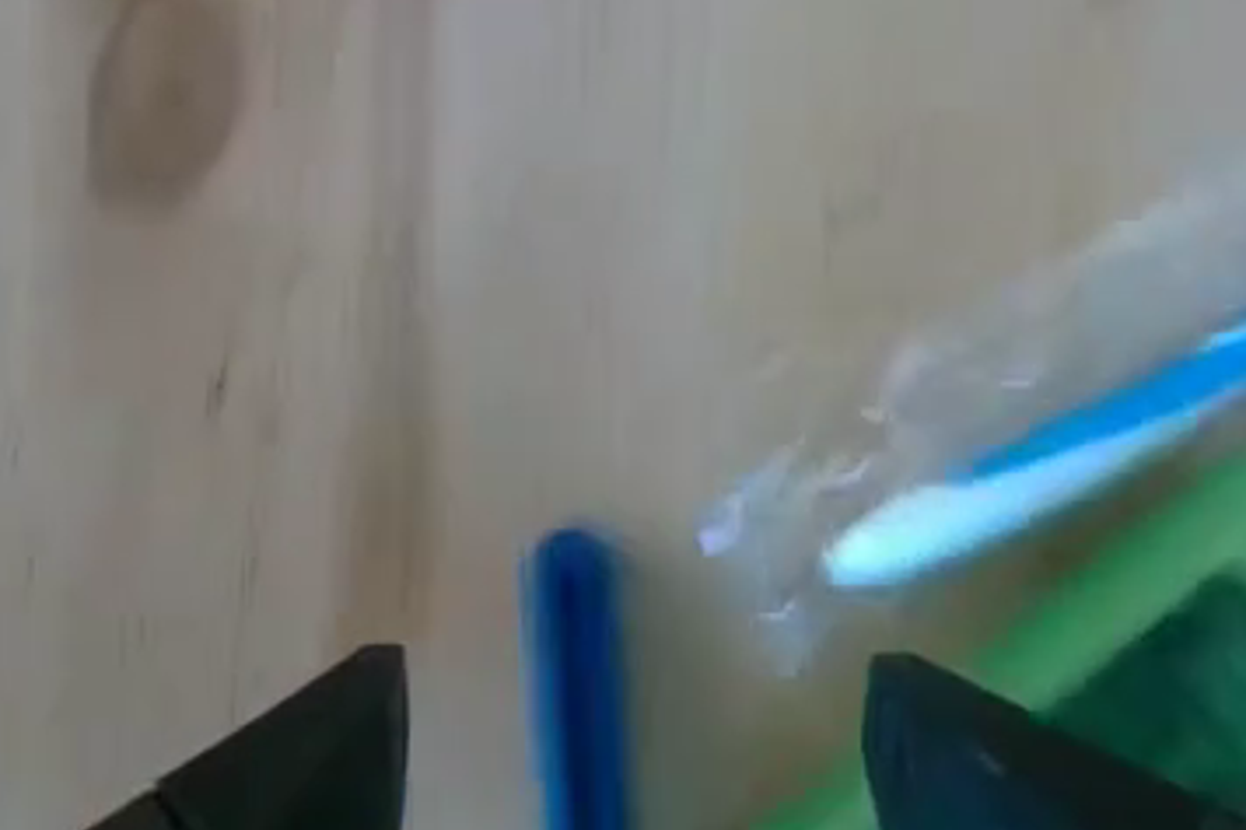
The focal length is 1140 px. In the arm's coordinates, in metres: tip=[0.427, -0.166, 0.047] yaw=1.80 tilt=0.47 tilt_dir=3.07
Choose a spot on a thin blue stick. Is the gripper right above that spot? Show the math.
Thin blue stick: at (582, 803)
Where the gripper would land: (595, 710)
Error right in the image: about 0.000 m
Error up in the image: about -0.010 m
Image right, in the arm's axes = (cos(yaw), sin(yaw)) = (cos(1.80), sin(1.80)) = (-0.227, 0.974)
Image up, in the arm's axes = (-sin(yaw), cos(yaw)) = (-0.974, -0.227)
Move = error right * image right + error up * image up = 0.000 * (-0.227, 0.974) + (-0.010) * (-0.974, -0.227) = (0.010, 0.002) m
New position = tip + move = (0.427, -0.166) + (0.010, 0.002) = (0.437, -0.164) m
Distance to move = sqrt(0.010^2 + 0.002^2) = 0.010 m
Lined up (within 0.02 m)? 0.010 < 0.02, so yes
